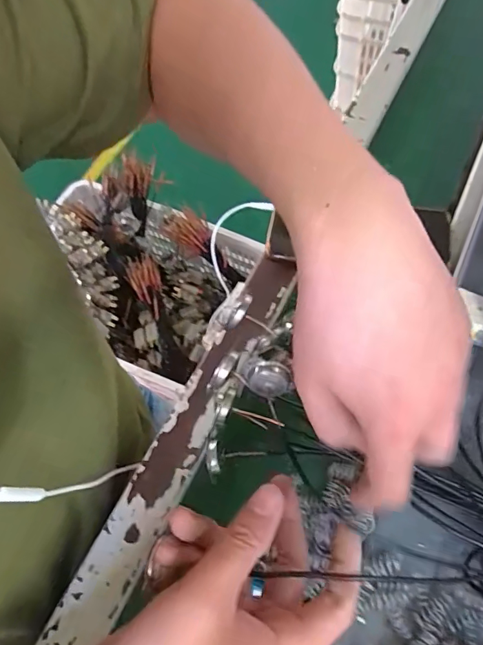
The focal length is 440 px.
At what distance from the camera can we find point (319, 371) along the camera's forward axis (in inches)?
7.38

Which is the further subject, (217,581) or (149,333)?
(149,333)

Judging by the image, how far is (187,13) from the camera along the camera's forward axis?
0.243 metres

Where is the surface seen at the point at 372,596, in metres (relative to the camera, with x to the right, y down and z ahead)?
(0.079, 0.164, 0.243)

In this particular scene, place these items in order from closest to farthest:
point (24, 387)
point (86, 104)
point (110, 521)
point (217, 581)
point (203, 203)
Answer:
point (217, 581) < point (86, 104) < point (24, 387) < point (110, 521) < point (203, 203)

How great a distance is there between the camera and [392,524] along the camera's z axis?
271mm

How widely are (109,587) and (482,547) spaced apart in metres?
0.244

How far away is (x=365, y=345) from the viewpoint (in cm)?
17.3

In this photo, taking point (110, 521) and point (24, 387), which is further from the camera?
point (110, 521)

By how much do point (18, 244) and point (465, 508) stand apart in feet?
0.974

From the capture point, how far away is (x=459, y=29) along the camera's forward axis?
728 millimetres

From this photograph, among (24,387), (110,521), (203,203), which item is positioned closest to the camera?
(24,387)

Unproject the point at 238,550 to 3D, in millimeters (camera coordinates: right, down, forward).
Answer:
(0, 101, 188)

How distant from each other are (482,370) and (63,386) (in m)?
0.298

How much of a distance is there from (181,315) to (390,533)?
0.753 metres

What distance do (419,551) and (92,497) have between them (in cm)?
24.0

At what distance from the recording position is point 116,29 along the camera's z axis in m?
0.233

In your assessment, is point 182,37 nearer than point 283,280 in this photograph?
Yes

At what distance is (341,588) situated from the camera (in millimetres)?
203

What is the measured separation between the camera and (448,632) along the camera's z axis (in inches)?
9.06

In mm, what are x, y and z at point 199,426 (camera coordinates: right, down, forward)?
(-30, 83, 342)

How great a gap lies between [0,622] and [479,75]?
97.7cm

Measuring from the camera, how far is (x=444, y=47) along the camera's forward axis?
2.463 feet
